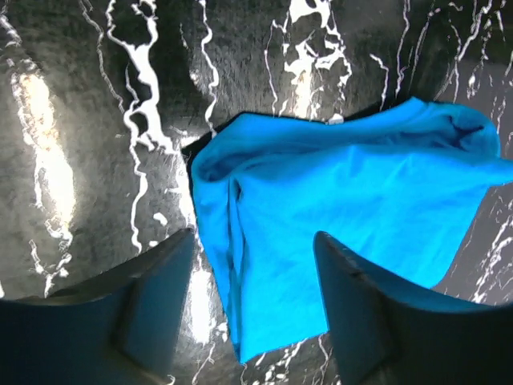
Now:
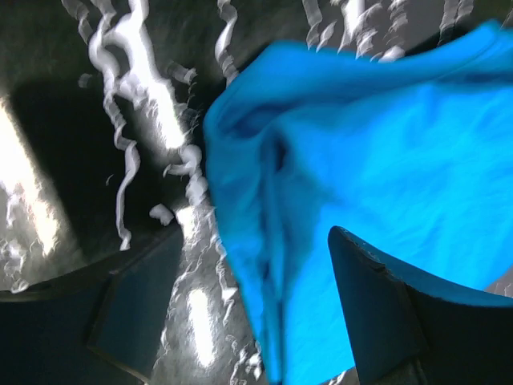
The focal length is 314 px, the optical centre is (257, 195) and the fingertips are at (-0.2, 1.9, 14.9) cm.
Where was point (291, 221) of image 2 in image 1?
[247, 232]
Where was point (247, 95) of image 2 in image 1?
[223, 147]
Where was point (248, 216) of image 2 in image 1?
[219, 225]
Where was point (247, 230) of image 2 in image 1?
[218, 234]
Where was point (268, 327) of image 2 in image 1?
[231, 303]
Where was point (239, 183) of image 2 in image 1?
[212, 204]
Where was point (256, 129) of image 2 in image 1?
[228, 169]
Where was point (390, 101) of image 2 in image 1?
[330, 155]
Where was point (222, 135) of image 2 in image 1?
[204, 172]
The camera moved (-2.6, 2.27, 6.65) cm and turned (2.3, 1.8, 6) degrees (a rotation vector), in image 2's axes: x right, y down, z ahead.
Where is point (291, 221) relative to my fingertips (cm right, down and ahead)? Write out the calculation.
Match in image 1: (247, 232)
Lens distortion: small
Without the rotation = (247, 232) rotated by (-2.3, -1.8, -6) degrees = (242, 246)
Shift in x = 242 − 291 = -49 px
Pixels from centre = 242 − 257 = -15 px
Depth = (focal length × move right − pixels from centre × move ahead) ÷ shift = (314 × (-2.6) − (-15) × 6.65) ÷ (-49) = (-816.4 − (-99.75)) ÷ (-49) = -716.65 ÷ (-49) = 14.6 cm
Right of the camera = (x − centre x) × depth ÷ focal length = (291 − 257) × 14.6 ÷ 314 = 1.6 cm
Down from the camera = (y − centre y) × depth ÷ focal length = (221 − 195) × 14.6 ÷ 314 = 1.2 cm
Offset = (right, down, depth) − fingertips = (1.6, 1.2, 14.6) − (-0.2, 1.9, 14.9) = (1.8, -0.7, -0.3) cm
Would closing now pinch that exact spot? yes
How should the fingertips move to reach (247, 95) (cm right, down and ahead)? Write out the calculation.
Match in image 1: (223, 147)
Lens distortion: small
Without the rotation = (223, 147) rotated by (-2.3, -1.8, -6) degrees = (209, 164)
Shift in y = 164 − 95 = 69 px
Pixels from centre = 164 − 195 = -31 px
Depth = (focal length × move down − pixels from centre × move ahead) ÷ shift = (314 × 2.27 − (-31) × 6.65) ÷ 69 = (712.78 − (-206.15)) ÷ 69 = 918.93 ÷ 69 = 13.3 cm
Right of the camera = (x − centre x) × depth ÷ focal length = (247 − 257) × 13.3 ÷ 314 = -0.4 cm
Down from the camera = (y − centre y) × depth ÷ focal length = (95 − 195) × 13.3 ÷ 314 = -4.2 cm
Offset = (right, down, depth) − fingertips = (-0.4, -4.2, 13.3) − (-0.2, 1.9, 14.9) = (-0.2, -6.1, -1.6) cm
Would closing now pinch that exact spot? no
